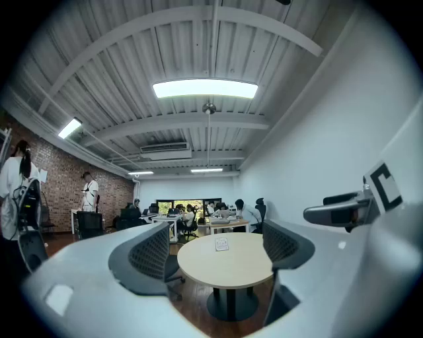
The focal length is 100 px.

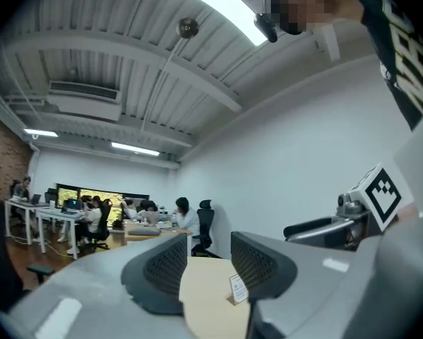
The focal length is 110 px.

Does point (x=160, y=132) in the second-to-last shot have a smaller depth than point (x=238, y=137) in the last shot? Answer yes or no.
no
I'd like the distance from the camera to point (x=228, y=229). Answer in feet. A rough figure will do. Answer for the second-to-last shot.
9
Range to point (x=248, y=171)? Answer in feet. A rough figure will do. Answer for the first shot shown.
11
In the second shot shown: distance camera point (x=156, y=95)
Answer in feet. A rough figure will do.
6
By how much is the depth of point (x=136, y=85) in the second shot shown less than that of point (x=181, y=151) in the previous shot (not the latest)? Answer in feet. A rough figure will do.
4
